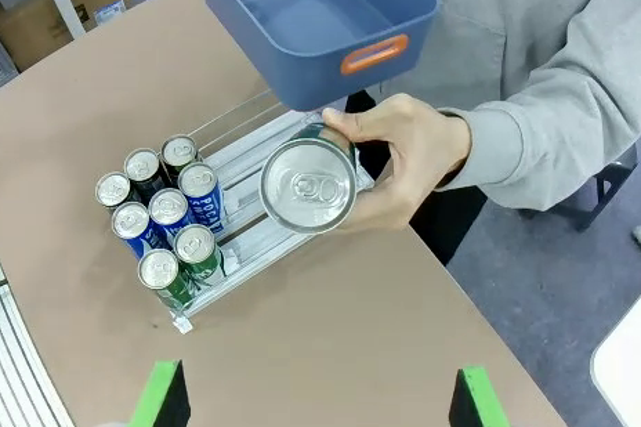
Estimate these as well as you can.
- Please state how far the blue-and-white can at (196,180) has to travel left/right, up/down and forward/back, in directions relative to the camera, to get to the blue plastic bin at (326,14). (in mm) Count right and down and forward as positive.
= 169, -206, -54
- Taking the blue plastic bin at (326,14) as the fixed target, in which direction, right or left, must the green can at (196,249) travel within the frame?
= right
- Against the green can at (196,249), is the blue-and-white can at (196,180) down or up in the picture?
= up
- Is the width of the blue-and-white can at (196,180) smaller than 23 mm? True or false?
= False.
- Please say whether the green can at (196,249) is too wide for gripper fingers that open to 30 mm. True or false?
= True.
